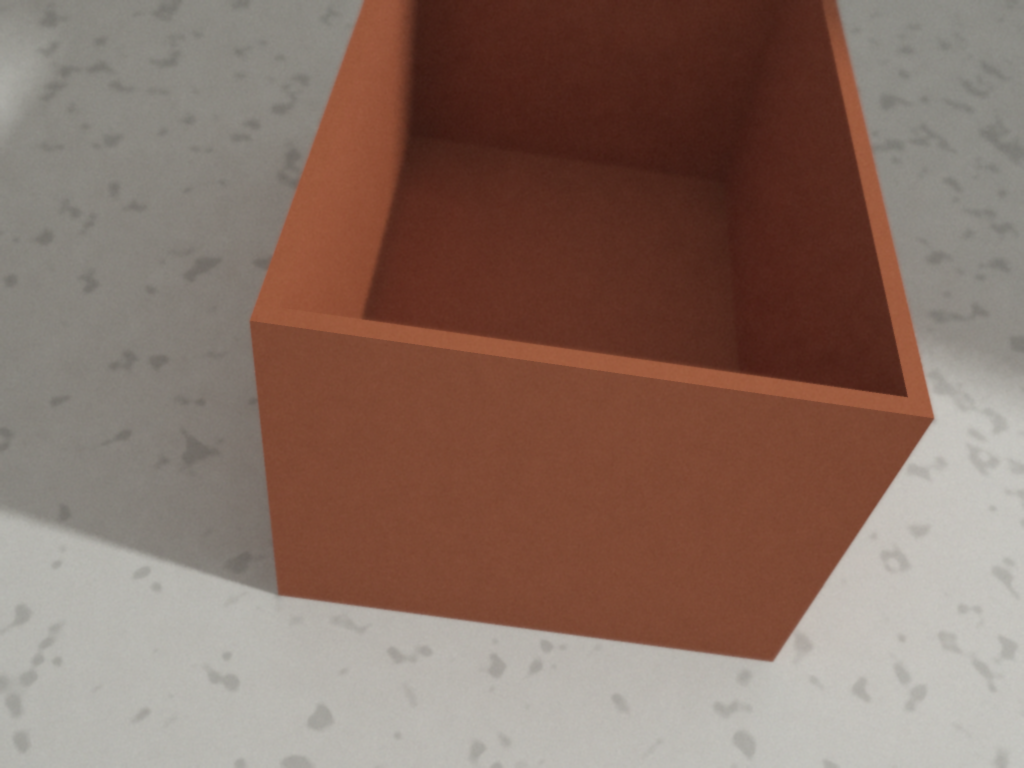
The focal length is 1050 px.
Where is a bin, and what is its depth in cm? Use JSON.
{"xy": [596, 242], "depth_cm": 29.5}
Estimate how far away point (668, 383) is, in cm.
15.7
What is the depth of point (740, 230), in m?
0.29
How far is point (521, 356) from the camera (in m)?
0.16
